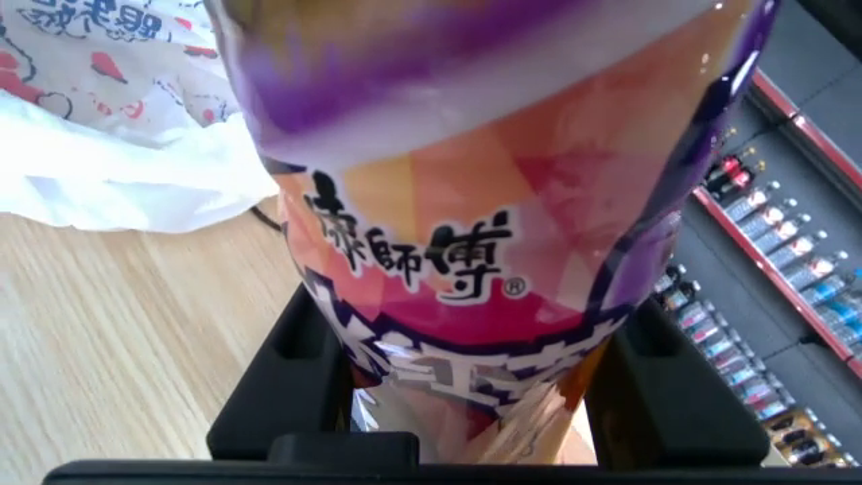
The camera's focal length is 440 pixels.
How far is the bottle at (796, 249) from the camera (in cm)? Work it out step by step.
Real span ≈ 22.1 cm
Opposite edges: (772, 263), (826, 234)
Apparent span = √((826 − 772)² + (263 − 234)²) = 61 px
Distance from the camera = focal length × real span / apparent span = 440 × 22.1 / 61 = 159.4 cm
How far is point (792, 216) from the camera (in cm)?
165.2
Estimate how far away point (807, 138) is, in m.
1.59
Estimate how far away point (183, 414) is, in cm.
23.5
